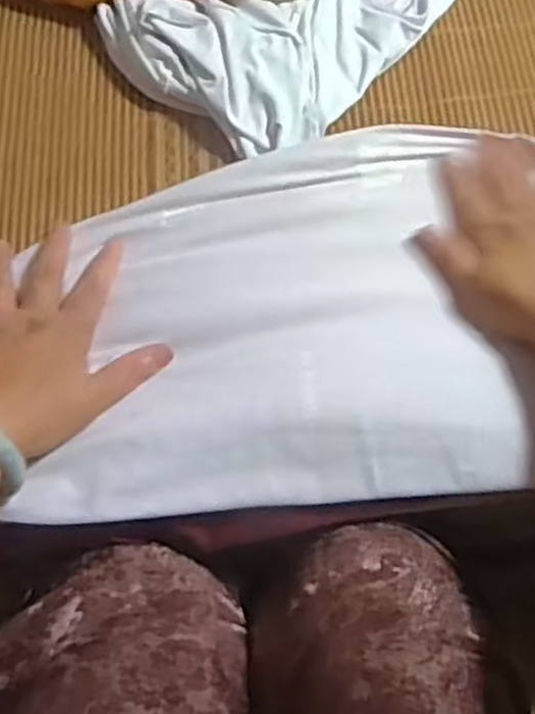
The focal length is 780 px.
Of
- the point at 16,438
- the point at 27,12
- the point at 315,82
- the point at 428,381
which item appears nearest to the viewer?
the point at 16,438

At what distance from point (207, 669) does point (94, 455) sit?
152 mm

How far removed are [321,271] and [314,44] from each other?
0.198 meters

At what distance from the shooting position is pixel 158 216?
0.558 meters

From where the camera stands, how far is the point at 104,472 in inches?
19.16

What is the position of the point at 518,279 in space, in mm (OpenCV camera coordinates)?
(161, -49, 489)

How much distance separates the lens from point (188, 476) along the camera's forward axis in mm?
488

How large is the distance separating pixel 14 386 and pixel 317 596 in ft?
0.739

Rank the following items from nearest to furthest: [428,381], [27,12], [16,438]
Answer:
[16,438] < [428,381] < [27,12]

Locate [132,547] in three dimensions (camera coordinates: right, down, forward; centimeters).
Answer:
(-8.3, 11.8, 50.4)

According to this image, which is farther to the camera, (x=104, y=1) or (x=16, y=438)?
(x=104, y=1)

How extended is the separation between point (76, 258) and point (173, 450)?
15.3 centimetres

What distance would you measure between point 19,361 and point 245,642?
0.790 ft

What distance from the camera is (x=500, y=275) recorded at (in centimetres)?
49.7

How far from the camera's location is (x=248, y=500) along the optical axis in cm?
48.6

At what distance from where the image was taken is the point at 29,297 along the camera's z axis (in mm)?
529

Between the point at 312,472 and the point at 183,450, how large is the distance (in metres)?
0.081

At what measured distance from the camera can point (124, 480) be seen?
48.4 centimetres

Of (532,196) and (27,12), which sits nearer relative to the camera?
(532,196)

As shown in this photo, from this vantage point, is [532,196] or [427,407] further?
[532,196]

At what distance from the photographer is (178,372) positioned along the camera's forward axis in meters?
0.517

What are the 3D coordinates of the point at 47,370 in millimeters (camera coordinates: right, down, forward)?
(-131, 8, 486)

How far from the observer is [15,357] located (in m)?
0.488
